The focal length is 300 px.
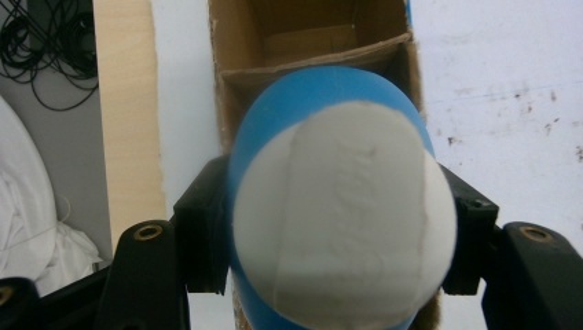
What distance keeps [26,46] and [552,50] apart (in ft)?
5.016

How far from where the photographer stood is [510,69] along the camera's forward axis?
0.288 m

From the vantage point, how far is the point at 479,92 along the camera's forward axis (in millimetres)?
291

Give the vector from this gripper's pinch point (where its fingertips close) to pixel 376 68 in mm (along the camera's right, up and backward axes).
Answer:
(35, 59, -45)

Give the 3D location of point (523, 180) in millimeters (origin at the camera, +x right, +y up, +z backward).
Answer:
(221, -15, -283)

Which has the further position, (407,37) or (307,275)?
(407,37)

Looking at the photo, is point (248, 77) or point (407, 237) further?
point (248, 77)

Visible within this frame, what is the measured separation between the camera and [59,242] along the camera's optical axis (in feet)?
3.503

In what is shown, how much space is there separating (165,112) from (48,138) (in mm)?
1106

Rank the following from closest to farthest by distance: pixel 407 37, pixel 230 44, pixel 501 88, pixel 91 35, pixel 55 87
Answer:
pixel 407 37 < pixel 230 44 < pixel 501 88 < pixel 91 35 < pixel 55 87

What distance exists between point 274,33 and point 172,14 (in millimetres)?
129

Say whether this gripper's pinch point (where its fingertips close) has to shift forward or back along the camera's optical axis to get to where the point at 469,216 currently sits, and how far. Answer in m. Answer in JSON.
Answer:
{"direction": "back", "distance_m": 0.039}

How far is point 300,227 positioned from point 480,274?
53 millimetres

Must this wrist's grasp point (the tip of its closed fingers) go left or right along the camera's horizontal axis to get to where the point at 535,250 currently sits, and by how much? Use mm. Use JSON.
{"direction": "right", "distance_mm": 44}

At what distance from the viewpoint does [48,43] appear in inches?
41.95

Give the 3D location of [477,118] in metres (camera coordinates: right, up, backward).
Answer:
(0.182, 0.045, -0.290)

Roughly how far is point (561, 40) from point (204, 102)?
0.362 meters

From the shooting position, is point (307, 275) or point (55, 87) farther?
point (55, 87)

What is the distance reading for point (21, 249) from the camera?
3.427 feet

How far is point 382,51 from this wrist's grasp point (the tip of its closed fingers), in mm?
77

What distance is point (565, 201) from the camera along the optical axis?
27.9 cm

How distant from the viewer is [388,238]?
0.202 ft

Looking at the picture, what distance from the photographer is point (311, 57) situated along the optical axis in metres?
0.308

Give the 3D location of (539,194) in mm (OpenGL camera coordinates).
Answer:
(235, -28, -281)

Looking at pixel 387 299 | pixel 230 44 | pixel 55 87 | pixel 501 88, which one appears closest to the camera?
pixel 387 299

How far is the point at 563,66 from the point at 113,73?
1.584 feet

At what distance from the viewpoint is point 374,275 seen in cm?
6.1
